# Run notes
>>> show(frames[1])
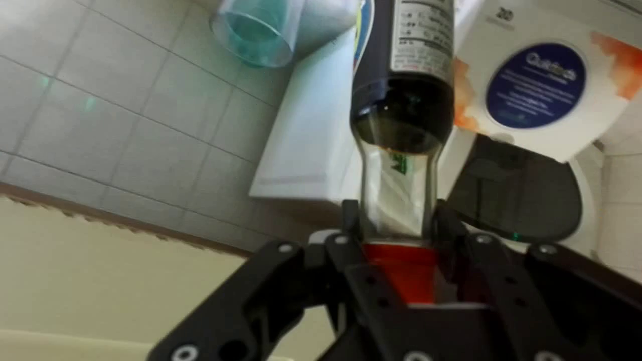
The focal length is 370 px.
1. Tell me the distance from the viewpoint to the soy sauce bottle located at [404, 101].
14.8 cm
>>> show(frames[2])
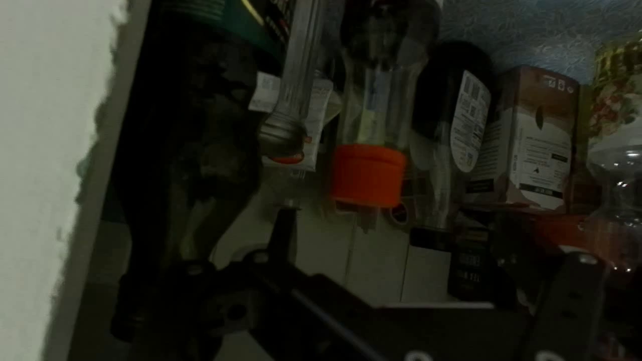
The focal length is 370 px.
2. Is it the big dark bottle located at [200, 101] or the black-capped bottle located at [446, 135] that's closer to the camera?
the big dark bottle
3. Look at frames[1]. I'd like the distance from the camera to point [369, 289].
9.3 cm
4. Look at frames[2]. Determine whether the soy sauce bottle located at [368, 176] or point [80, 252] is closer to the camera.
point [80, 252]
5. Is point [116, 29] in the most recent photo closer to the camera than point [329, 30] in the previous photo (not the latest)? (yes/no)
yes
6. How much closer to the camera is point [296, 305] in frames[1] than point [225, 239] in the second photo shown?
28.5 cm
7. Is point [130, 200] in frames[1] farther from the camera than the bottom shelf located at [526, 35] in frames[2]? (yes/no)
yes
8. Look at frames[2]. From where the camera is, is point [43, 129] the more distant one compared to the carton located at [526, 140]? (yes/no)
no
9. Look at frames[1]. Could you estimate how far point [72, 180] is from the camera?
48.3 cm
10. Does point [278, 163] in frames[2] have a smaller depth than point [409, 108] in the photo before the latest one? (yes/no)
no
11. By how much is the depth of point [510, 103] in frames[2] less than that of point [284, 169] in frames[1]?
14.6 cm
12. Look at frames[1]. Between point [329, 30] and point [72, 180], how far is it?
40.5 cm
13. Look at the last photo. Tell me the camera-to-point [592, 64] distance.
32.6 cm
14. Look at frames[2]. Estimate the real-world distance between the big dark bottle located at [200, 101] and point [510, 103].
30.0 cm
